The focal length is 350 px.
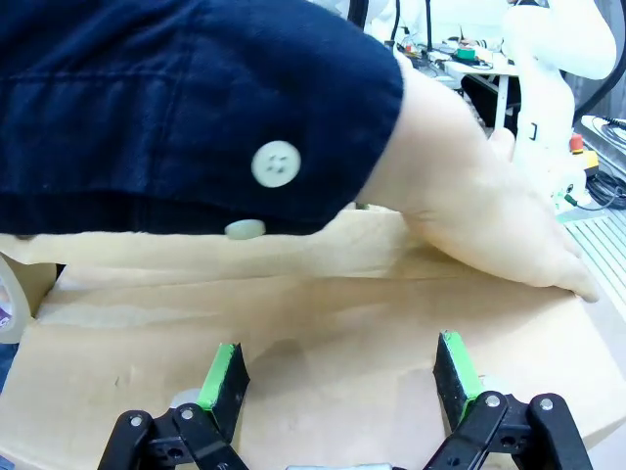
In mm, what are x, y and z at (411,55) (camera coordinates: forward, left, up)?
(1759, -552, 1039)

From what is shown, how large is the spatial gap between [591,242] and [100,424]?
746mm

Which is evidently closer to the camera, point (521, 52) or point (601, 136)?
point (521, 52)

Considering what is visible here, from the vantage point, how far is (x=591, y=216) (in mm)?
578

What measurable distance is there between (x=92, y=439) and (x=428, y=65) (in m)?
2.005

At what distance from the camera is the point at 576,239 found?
1.754 feet

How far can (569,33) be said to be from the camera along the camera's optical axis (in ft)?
1.289

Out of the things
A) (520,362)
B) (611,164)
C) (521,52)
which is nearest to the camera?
(520,362)

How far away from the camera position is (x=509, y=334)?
20.5 centimetres

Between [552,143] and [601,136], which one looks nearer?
[552,143]

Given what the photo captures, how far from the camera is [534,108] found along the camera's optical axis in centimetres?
53.1

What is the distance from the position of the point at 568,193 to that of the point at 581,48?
308 mm

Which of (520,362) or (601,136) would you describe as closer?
(520,362)

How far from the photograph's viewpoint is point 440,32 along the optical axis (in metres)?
2.585

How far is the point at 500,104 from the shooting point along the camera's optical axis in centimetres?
149.7

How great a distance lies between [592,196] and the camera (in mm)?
628

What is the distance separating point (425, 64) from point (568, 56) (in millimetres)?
1456

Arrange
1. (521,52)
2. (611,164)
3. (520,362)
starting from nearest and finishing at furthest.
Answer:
(520,362) < (521,52) < (611,164)

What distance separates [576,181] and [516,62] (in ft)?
0.891

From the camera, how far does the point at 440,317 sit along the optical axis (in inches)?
8.84

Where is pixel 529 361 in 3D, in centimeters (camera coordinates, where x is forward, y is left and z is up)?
(18.6, -13.7, -7.7)

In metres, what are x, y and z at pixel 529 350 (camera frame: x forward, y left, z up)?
(0.193, -0.140, -0.071)

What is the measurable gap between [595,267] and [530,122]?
0.288 metres
